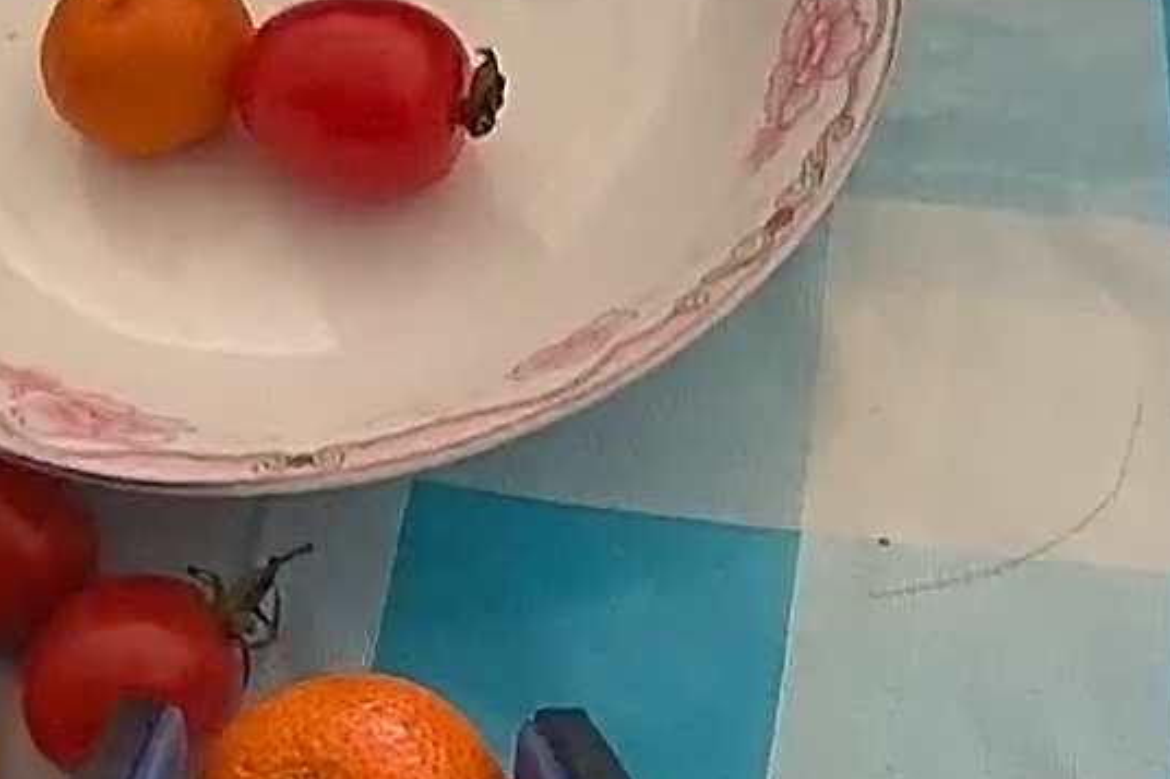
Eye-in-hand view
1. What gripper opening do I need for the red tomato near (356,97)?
0.036m
